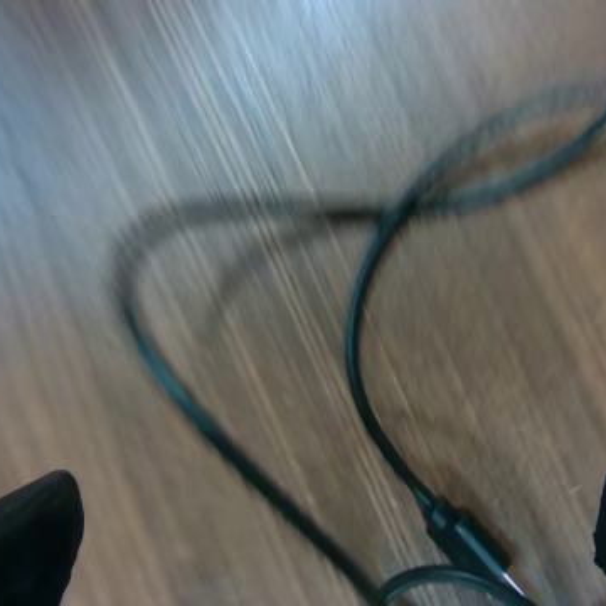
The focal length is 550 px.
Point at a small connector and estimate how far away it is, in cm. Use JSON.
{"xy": [463, 539], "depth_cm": 14.6}
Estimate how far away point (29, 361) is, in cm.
15.3
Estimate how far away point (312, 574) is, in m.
0.15
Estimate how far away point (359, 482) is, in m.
0.15
